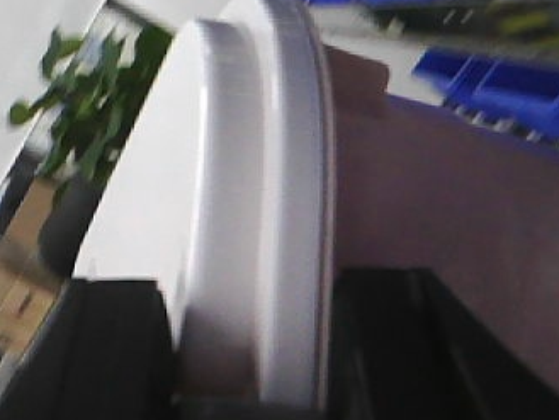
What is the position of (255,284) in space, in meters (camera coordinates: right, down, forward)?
(-0.003, 0.010, 0.112)

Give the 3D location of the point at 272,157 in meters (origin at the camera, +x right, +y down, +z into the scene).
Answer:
(-0.001, -0.007, 0.119)

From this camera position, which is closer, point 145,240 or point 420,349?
point 420,349

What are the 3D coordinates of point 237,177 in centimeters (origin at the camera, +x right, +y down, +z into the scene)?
(-0.6, -0.5, 11.8)

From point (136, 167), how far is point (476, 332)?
0.120 metres

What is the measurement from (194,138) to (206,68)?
1.1cm

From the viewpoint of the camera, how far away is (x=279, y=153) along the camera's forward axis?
0.118 metres

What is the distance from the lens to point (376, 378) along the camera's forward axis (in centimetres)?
9.2

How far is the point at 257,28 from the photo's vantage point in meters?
0.135

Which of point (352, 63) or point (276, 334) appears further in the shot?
point (352, 63)

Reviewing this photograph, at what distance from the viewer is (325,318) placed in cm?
10.9

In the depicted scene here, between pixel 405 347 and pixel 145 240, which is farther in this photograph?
pixel 145 240

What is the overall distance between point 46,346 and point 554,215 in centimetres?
11.6

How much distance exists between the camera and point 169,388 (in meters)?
0.102

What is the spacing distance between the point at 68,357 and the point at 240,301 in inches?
1.00

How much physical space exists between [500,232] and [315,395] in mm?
71

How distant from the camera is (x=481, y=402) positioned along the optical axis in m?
0.084

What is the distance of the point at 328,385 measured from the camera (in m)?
0.107

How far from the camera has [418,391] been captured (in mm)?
90

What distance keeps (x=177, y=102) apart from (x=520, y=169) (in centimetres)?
7.6

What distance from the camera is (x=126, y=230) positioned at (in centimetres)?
19.5
